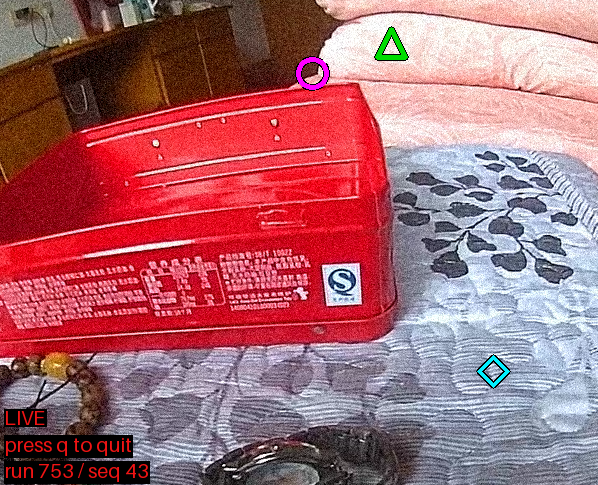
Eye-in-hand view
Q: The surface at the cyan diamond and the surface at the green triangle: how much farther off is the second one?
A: Approx. 71 centimeters
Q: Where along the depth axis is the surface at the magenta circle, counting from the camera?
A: Approx. 382 centimeters
